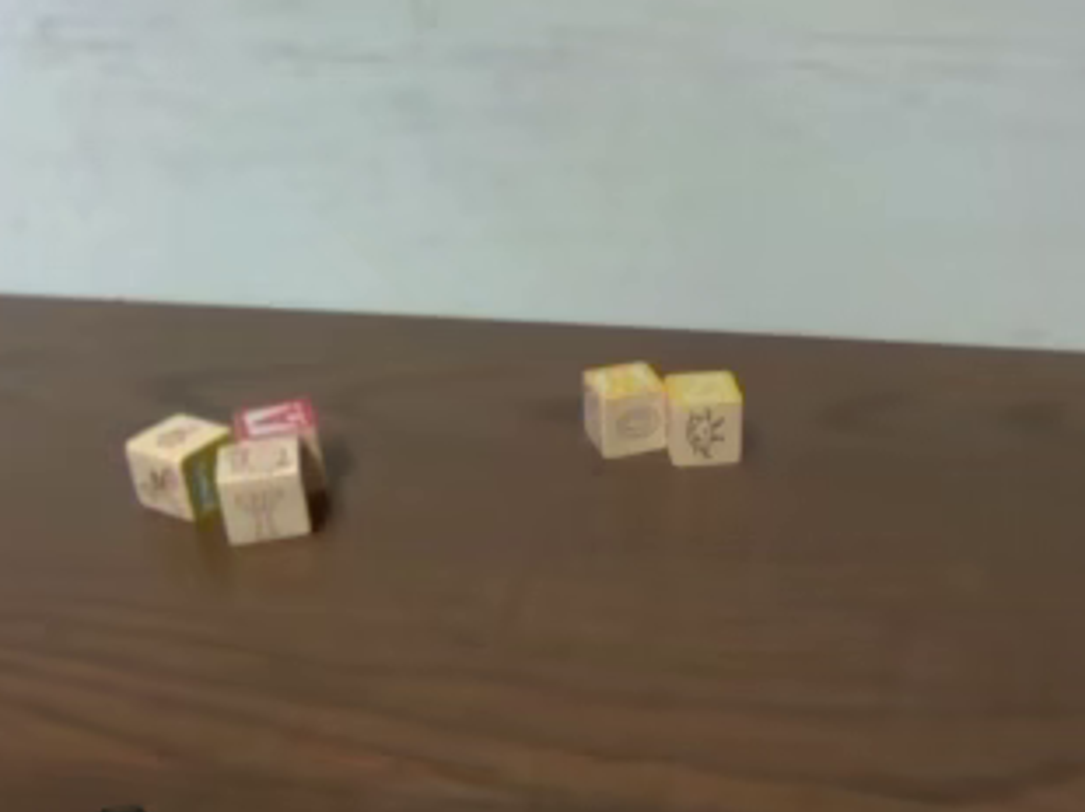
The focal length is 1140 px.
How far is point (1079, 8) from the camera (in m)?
0.516
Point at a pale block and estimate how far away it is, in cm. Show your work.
Location: (621, 386)
Opposite edges: (623, 365), (623, 456)
Apparent span = 456 - 365 = 91 px
Physical span ~ 3.9 cm
Depth = focal length * physical span / apparent span = 1140 * 3.9 / 91 = 48.9 cm
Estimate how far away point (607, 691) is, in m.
0.365
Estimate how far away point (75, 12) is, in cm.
56.7
